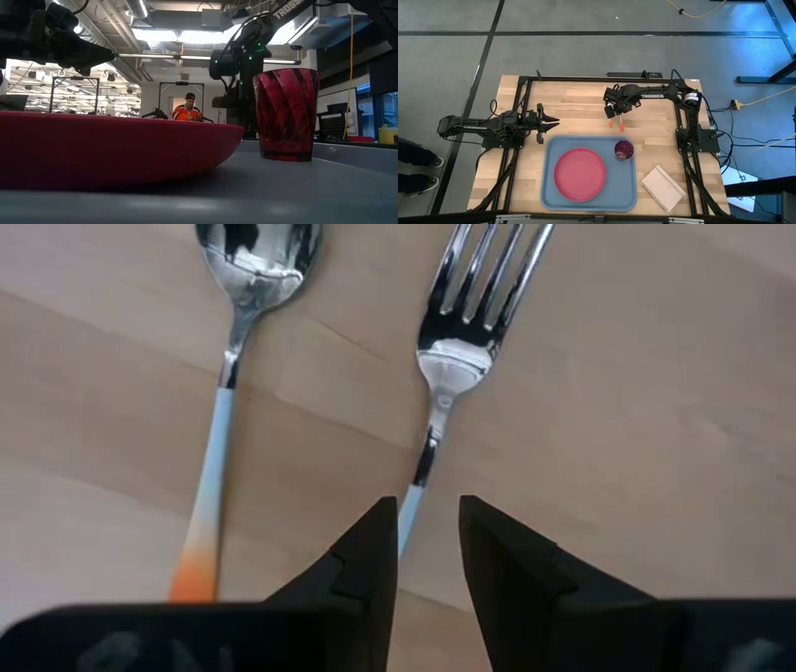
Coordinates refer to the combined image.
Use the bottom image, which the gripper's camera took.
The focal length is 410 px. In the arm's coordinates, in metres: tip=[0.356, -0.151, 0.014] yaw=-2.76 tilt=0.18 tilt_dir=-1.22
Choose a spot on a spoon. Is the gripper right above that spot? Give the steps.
Spoon: at (243, 310)
Spot straight below the gripper: (429, 482)
Error right in the picture ~ -0.058 m
Error up in the picture ~ 0.057 m
Picture right, in the arm's axes = (cos(yaw), sin(yaw)) = (cos(-2.76), sin(-2.76)) = (-0.928, -0.372)
Picture up, in the arm's axes = (-sin(yaw), cos(yaw)) = (0.372, -0.928)
Move = error right * picture right + error up * picture up = -0.058 * (-0.928, -0.372) + 0.057 * (0.372, -0.928) = (0.075, -0.031) m
New position = tip + move = (0.356, -0.151) + (0.075, -0.031) = (0.431, -0.182) m
Distance to move = sqrt(0.075**2 + (-0.031)**2) = 0.081 m
Lined up (within 0.02 m)? 0.081 >= 0.02, so no
